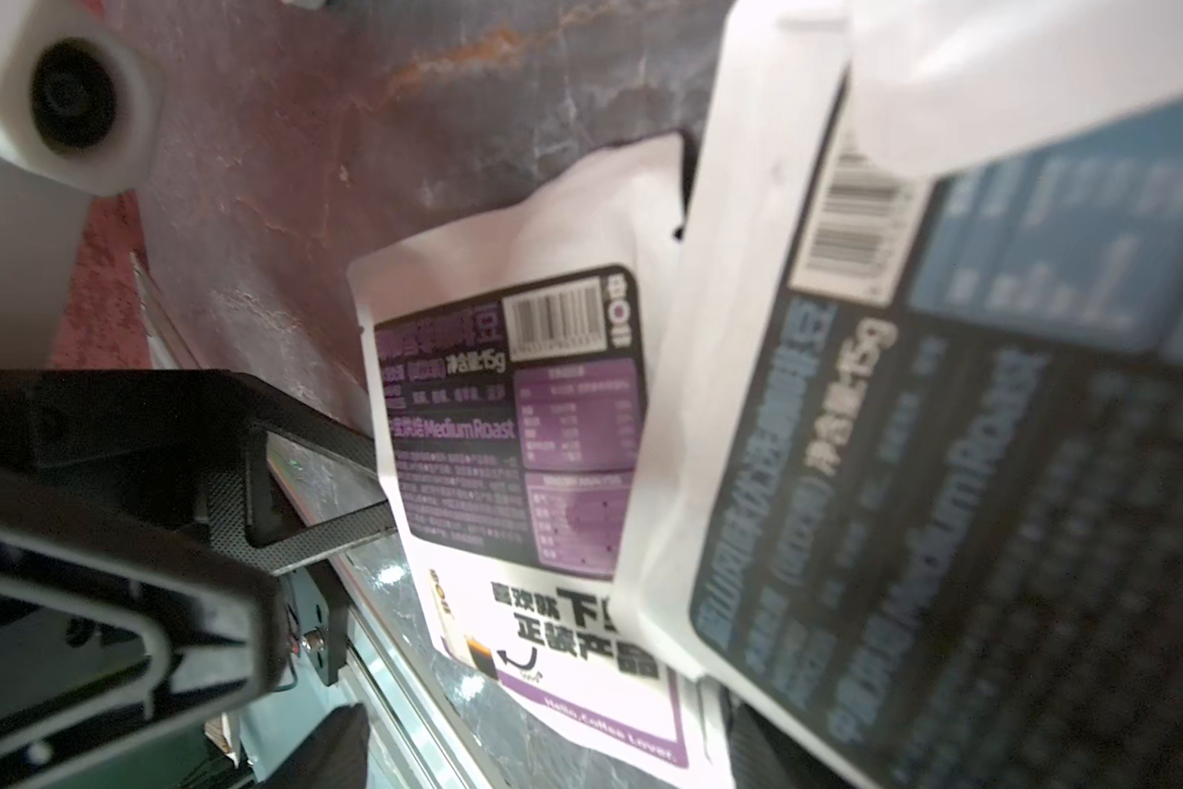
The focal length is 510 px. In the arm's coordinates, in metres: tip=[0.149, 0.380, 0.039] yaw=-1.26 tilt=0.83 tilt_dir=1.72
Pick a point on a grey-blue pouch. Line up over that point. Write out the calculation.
Grey-blue pouch: pixel (1006, 471)
Spot straight below the gripper: (619, 675)
Gap right in the picture ≈ 0.050 m
Gap up in the picture ≈ 0.060 m
Picture right, in the arm's axes = (cos(yaw), sin(yaw)) = (cos(-1.26), sin(-1.26)) = (0.306, -0.952)
Picture up, in the arm's axes = (-sin(yaw), cos(yaw)) = (0.952, 0.306)
Move = gap right · picture right + gap up · picture up = 0.050 · (0.306, -0.952) + 0.060 · (0.952, 0.306) = (0.072, -0.029) m
Goal = tip + move = (0.149, 0.380) + (0.072, -0.029) = (0.221, 0.351) m
Distance to move = √(0.072² + (-0.029)²) = 0.078 m
Lined up before the move (within 0.02 m)? 0.078 ≥ 0.02, so no
